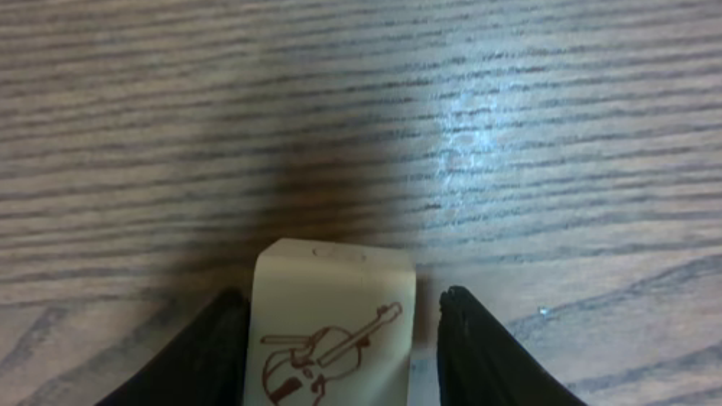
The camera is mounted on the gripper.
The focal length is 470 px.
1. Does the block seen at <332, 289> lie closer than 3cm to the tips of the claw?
Yes.
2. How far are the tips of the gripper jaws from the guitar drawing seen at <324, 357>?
0.4in.
